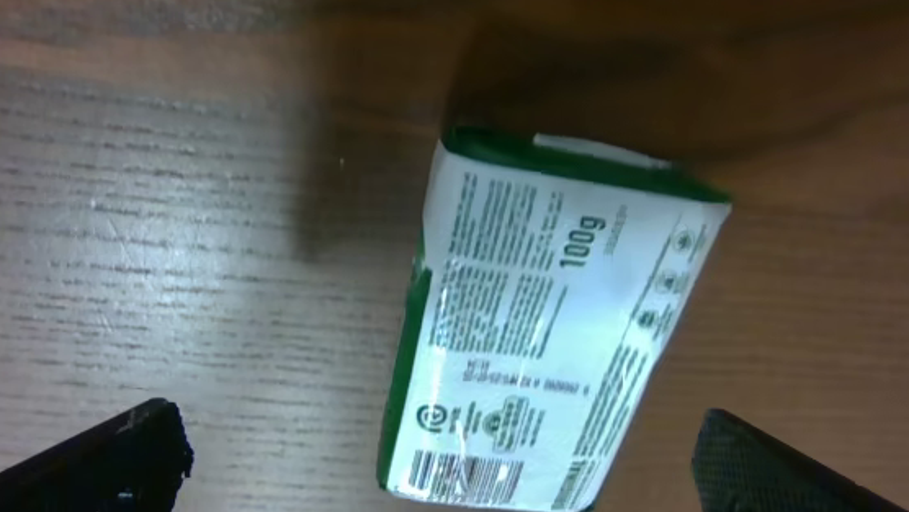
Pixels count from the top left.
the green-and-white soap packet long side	8.8 centimetres
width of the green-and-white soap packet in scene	5.4 centimetres
